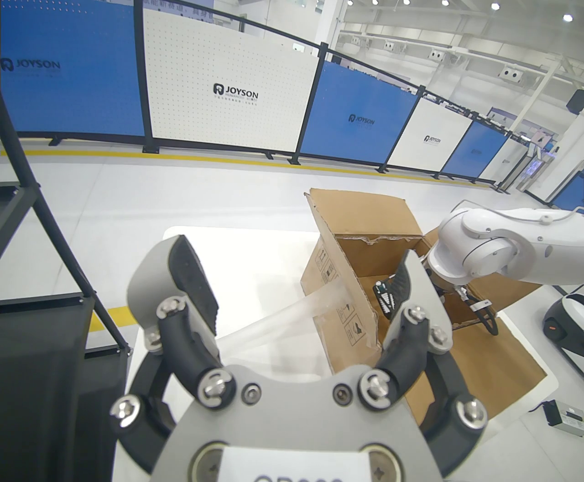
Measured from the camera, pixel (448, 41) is 4.221 m away.
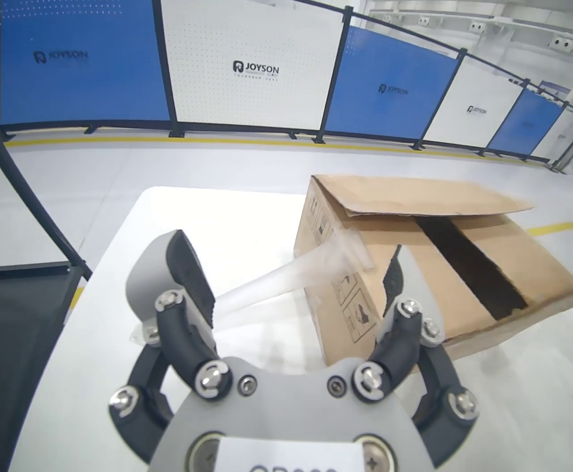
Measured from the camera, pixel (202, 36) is 1.573 m away.
